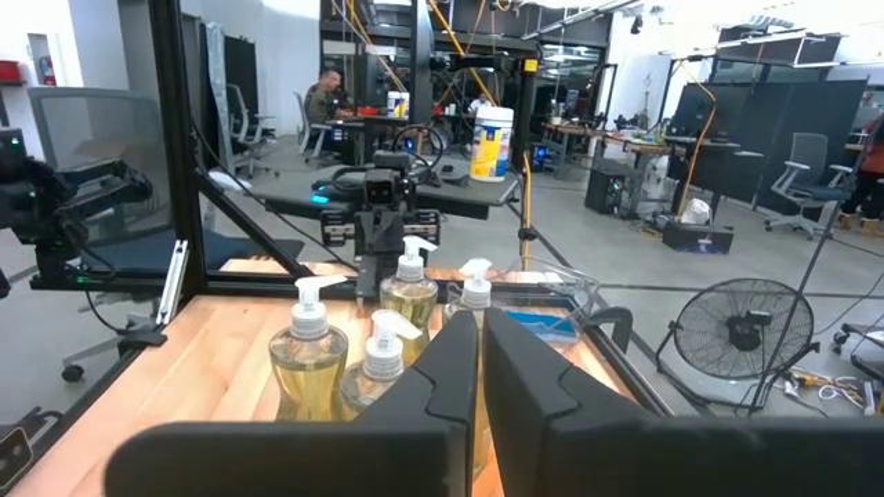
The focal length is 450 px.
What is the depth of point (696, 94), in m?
4.617
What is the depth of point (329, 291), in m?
0.863
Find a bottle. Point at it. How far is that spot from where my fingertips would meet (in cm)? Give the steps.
Where the fingertips would meet: at (481, 327), depth ≈ 10.9 cm
Bottle: at (308, 347), depth ≈ 34.9 cm
Forward = object depth - fingertip depth = 34.9 - 10.9 = 24.0 cm
Right of the fingertips ≈ -11.1 cm
Down from the fingertips ≈ 5.6 cm
Distance = √(forward² + right² + down²) = √(24.0² + (-11.1)² + 5.6²) = 27.0 cm
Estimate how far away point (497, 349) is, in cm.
9.0
